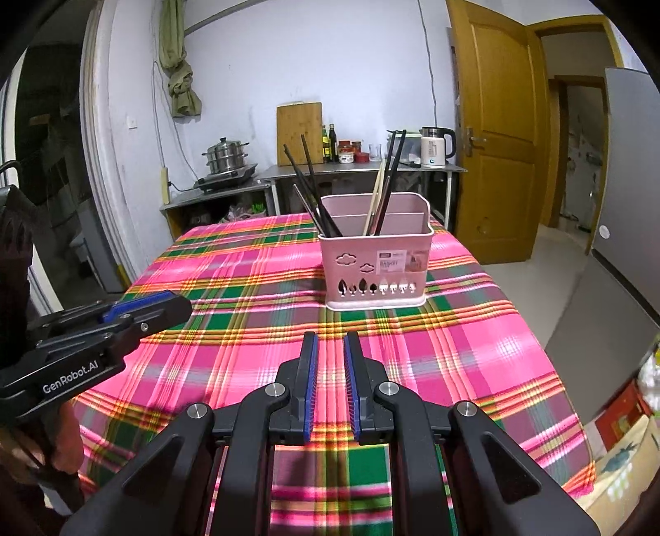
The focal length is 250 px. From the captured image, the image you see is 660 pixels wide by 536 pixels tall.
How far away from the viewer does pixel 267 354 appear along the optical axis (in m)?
0.300

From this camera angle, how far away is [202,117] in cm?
143.0

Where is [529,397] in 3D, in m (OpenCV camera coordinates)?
(0.225, 0.135, 0.193)

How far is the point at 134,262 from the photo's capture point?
3.819ft

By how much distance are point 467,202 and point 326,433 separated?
1.632 metres

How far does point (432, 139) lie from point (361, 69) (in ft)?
2.481

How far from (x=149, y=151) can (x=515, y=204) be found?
245.8cm

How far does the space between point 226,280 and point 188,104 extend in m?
1.679

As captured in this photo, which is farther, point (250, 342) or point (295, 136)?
point (295, 136)

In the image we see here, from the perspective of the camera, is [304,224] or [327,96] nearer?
[304,224]

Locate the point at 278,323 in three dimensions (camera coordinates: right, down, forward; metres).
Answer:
(-0.070, 0.065, 0.345)

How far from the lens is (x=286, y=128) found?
1498mm

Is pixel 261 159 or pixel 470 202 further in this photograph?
pixel 261 159

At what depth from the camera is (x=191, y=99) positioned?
1.291 metres

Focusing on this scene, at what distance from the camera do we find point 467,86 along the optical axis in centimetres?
101.9

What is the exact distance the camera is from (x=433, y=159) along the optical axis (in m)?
1.211

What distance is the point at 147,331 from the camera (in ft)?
0.389
